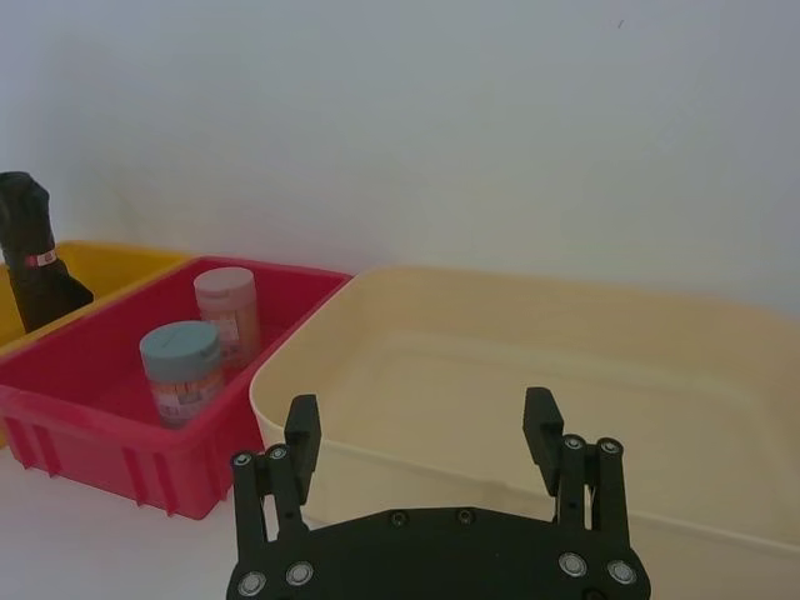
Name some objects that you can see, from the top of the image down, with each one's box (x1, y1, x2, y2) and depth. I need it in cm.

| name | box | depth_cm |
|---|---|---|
| yellow plastic bin | [0, 241, 189, 356] | 54.8 |
| red plastic bin | [0, 258, 350, 519] | 35.6 |
| jar with pink lid | [194, 266, 261, 369] | 41.1 |
| beige plastic bin | [251, 268, 800, 600] | 43.6 |
| jar with blue lid | [140, 321, 224, 429] | 31.4 |

